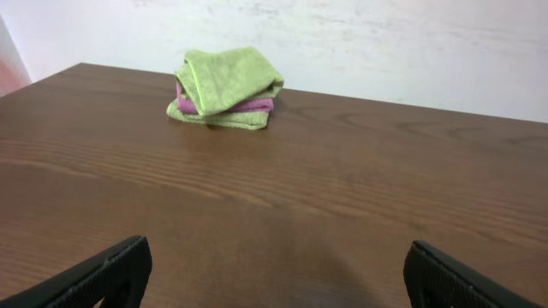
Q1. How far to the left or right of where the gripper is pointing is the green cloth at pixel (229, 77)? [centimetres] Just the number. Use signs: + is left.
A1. 7.6

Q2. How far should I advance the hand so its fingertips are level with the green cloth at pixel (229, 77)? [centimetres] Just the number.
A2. 38.6

